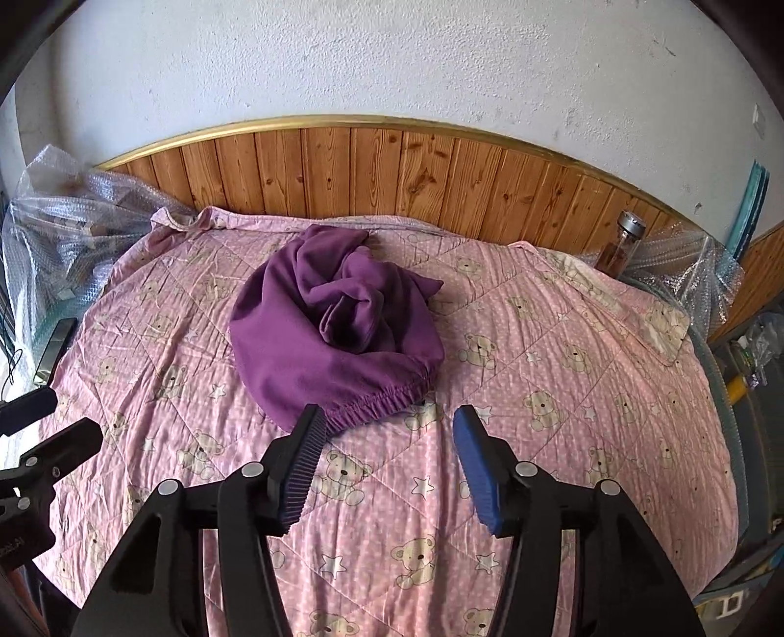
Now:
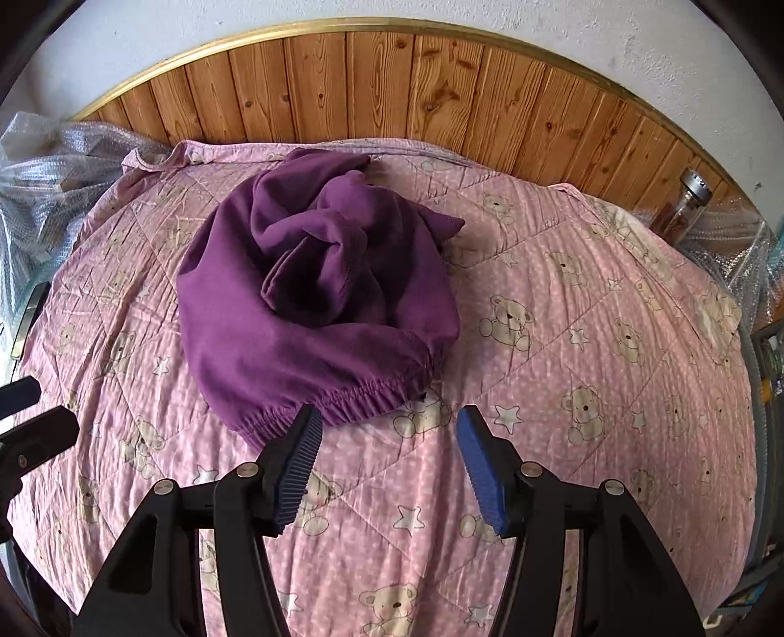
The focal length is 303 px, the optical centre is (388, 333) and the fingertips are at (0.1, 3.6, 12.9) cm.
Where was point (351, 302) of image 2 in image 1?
[374, 338]
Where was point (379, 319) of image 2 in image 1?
[392, 349]
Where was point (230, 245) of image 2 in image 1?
[284, 300]
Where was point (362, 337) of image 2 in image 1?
[384, 359]
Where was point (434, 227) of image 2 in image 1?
[422, 287]
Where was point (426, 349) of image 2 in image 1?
[424, 367]
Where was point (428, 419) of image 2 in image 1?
[428, 416]
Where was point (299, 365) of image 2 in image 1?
[345, 379]
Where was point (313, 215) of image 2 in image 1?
[348, 281]
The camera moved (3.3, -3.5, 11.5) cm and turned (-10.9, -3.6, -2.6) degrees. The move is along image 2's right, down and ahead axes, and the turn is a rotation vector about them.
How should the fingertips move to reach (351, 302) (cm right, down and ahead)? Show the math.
Match in image 1: (374, 338)
Lens distortion: small
Without the rotation = (374, 338) rotated by (10.9, 3.6, 2.6) degrees = (394, 280)
Shift in x = 394 - 351 = 43 px
Pixels from centre = 394 - 388 = 6 px
Depth = (focal length * move right - pixels from centre * move ahead) / shift = (303 * 3.3 - 6 * 11.5) / 43 = (999.9 - 69) / 43 = 930.9 / 43 = 21.6 cm
Right of the camera = (x - centre x) * depth / focal length = (351 - 388) * 21.6 / 303 = -2.6 cm
Down from the camera = (y - centre y) * depth / focal length = (302 - 333) * 21.6 / 303 = -2.2 cm
From the fingertips = (right, down, depth) - fingertips = (-2.6, -2.2, 21.6) - (0.1, 3.6, 12.9) = (-2.7, -5.8, 8.7) cm
Between the fingers? no
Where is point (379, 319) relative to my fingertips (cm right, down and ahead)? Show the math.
Match in image 1: (392, 349)
Lens distortion: small
Without the rotation = (392, 349) rotated by (10.9, 3.6, 2.6) degrees = (412, 292)
Shift in x = 412 - 379 = 33 px
Pixels from centre = 412 - 388 = 24 px
Depth = (focal length * move right - pixels from centre * move ahead) / shift = (303 * 3.3 - 24 * 11.5) / 33 = (999.9 - 276) / 33 = 723.9 / 33 = 21.9 cm
Right of the camera = (x - centre x) * depth / focal length = (379 - 388) * 21.9 / 303 = -0.7 cm
Down from the camera = (y - centre y) * depth / focal length = (319 - 333) * 21.9 / 303 = -1.0 cm
From the fingertips = (right, down, depth) - fingertips = (-0.7, -1.0, 21.9) - (0.1, 3.6, 12.9) = (-0.8, -4.6, 9.0) cm
Between the fingers? no
